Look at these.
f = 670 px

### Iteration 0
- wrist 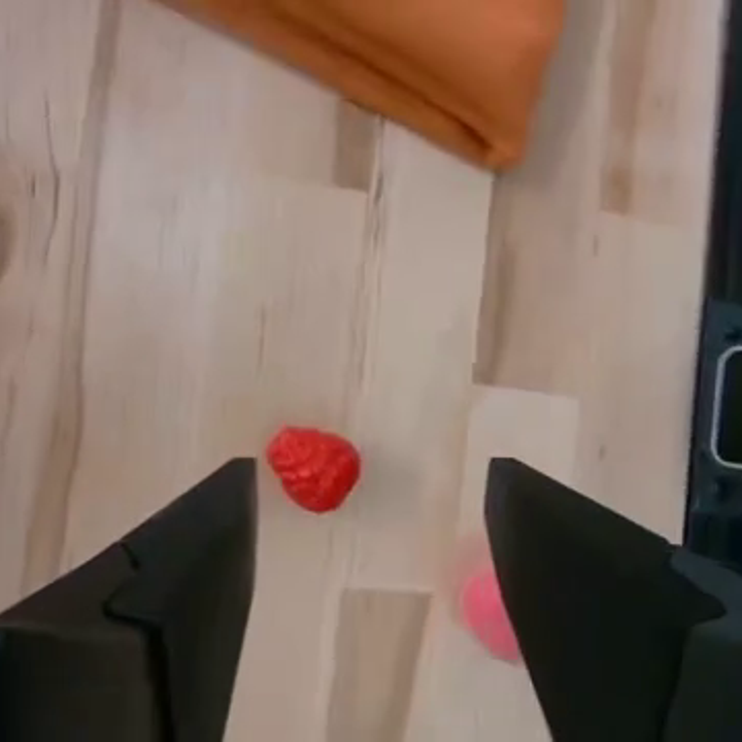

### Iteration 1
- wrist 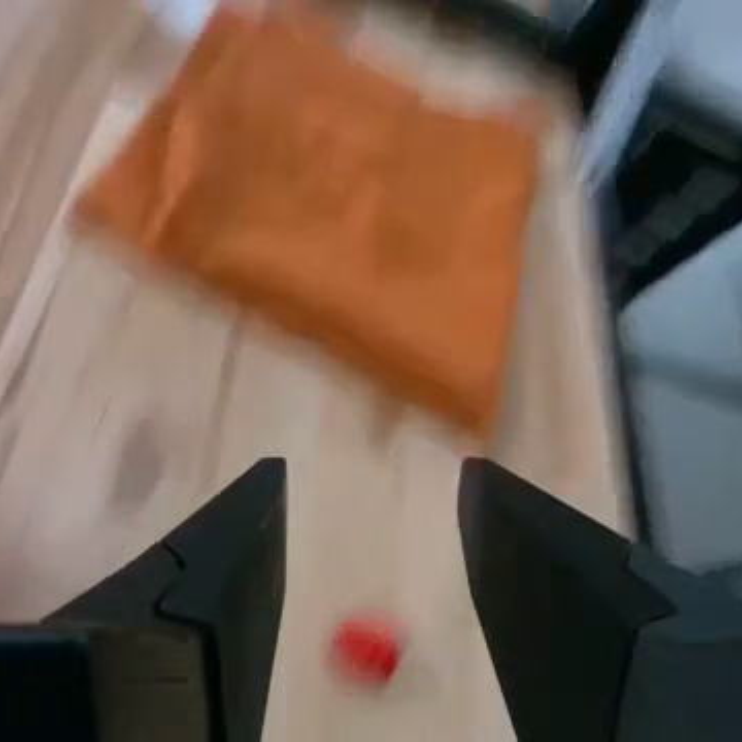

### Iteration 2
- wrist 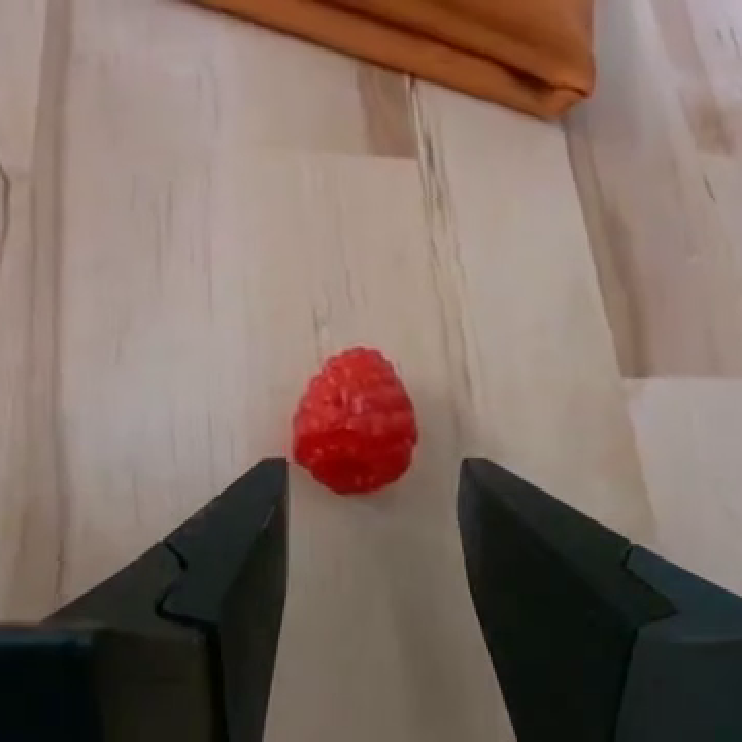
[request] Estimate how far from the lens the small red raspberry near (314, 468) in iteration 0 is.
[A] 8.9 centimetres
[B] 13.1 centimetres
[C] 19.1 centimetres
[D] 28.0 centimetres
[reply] [C] 19.1 centimetres
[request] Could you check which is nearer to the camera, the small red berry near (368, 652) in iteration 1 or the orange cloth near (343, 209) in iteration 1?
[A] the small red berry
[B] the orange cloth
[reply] [A] the small red berry
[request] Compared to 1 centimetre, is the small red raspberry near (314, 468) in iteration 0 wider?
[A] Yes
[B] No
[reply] [A] Yes
